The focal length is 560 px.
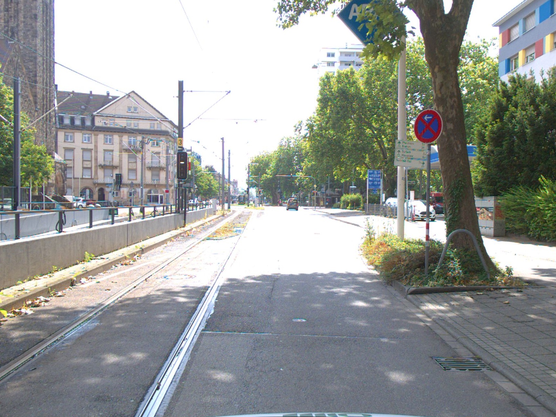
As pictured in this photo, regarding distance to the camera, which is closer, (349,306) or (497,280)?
(349,306)

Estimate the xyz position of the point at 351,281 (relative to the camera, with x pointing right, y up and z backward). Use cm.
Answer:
(142, -136, -1087)

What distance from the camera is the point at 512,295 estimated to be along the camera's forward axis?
28.3 ft

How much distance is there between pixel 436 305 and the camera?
8.47m

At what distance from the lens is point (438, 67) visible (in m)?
10.9

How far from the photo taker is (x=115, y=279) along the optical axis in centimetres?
1074

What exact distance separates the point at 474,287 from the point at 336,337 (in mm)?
3932

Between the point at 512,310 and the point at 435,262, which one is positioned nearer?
the point at 512,310

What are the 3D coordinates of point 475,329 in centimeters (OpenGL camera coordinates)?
(240, -141, -678)

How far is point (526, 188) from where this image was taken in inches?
815

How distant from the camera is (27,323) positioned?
22.8 feet

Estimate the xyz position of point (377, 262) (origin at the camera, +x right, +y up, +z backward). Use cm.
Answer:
(229, -118, -1286)

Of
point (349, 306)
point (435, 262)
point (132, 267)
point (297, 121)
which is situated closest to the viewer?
point (349, 306)

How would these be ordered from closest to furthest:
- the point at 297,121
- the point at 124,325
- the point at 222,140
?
the point at 124,325, the point at 222,140, the point at 297,121

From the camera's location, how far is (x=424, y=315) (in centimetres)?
778

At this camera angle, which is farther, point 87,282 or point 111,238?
point 111,238

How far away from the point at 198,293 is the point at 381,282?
12.0 feet

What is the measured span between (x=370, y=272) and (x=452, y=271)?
2.83m

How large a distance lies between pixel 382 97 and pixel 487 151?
1730 inches

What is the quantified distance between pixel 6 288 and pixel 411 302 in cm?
619

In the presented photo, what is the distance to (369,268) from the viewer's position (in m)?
13.1

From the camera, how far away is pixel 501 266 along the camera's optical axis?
37.0ft

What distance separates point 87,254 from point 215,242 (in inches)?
373
